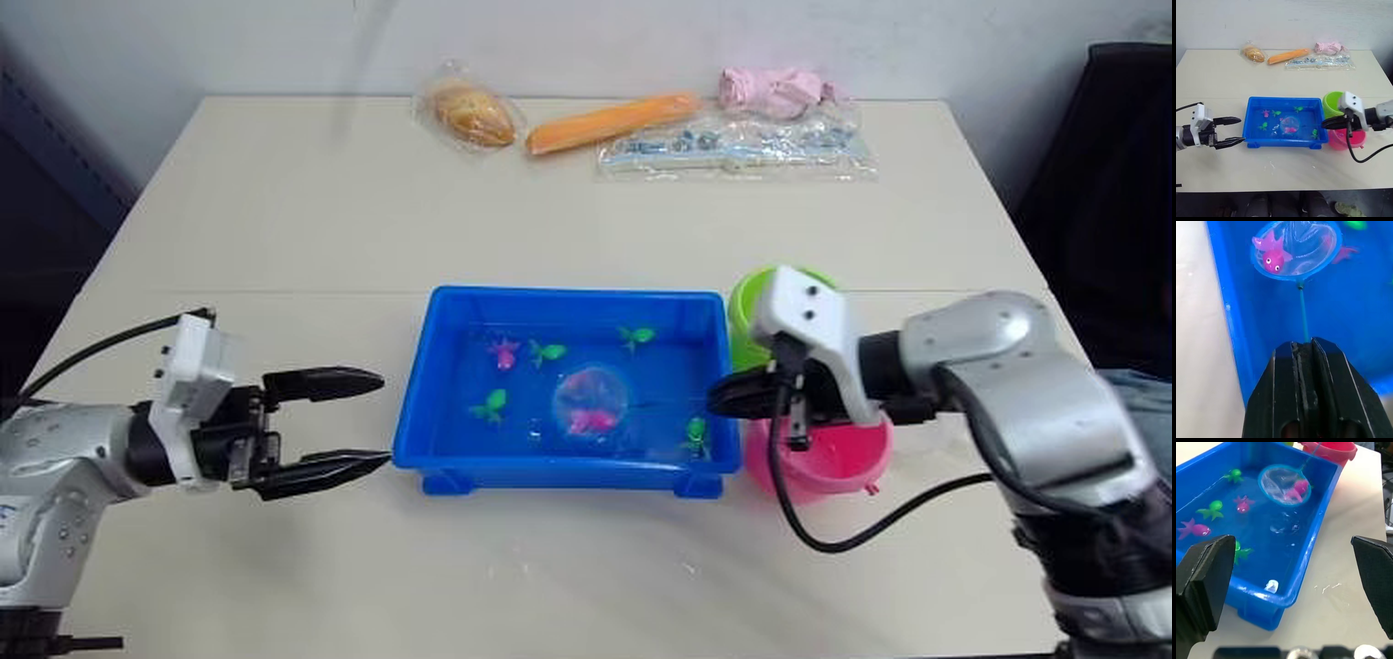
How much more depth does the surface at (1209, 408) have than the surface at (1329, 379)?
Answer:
roughly 0.123 m
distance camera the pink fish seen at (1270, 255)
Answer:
roughly 0.184 m
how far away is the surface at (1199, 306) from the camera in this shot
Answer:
roughly 0.223 m
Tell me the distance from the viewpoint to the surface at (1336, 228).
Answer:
roughly 0.175 m
